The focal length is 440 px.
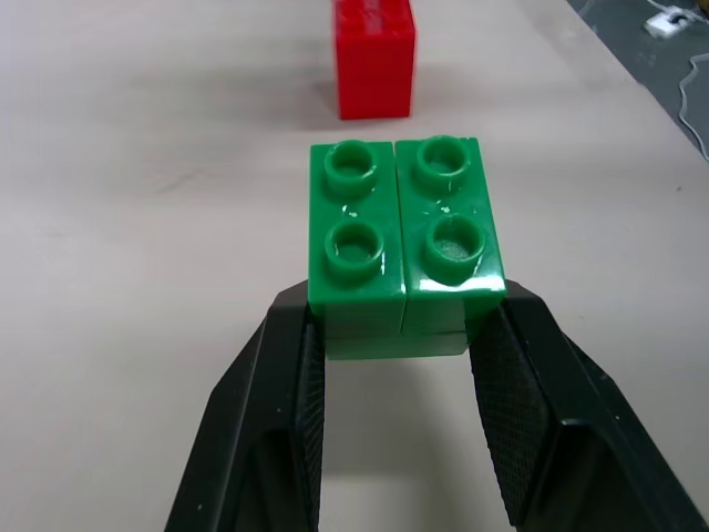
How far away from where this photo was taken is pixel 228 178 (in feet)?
0.552

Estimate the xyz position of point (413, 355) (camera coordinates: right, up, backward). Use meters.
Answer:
(0.013, -0.020, -0.098)

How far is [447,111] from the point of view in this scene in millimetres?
187

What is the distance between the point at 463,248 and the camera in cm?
7.9

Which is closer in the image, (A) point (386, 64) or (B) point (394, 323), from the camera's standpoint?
(B) point (394, 323)

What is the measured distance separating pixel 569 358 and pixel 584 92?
0.170 m

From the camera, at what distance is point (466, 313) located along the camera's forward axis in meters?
0.081

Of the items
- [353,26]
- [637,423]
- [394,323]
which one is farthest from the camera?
[353,26]

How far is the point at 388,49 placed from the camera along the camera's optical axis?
0.530ft

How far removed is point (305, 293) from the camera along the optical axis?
0.089 m

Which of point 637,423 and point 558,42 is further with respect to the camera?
point 558,42

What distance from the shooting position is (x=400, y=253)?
0.254ft

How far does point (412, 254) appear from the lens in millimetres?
77

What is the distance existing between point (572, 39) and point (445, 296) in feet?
0.678

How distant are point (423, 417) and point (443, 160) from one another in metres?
0.059

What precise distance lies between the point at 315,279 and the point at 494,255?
32mm

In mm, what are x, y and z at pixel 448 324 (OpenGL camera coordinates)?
(18, -11, -85)

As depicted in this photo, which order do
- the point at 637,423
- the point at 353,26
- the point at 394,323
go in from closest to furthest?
1. the point at 637,423
2. the point at 394,323
3. the point at 353,26

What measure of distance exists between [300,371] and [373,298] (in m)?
0.017

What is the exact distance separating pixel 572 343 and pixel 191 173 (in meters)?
0.149

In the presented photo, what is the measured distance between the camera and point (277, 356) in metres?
0.071

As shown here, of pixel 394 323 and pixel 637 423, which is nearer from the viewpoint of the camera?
pixel 637 423

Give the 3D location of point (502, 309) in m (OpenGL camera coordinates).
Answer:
(0.027, -0.008, -0.080)
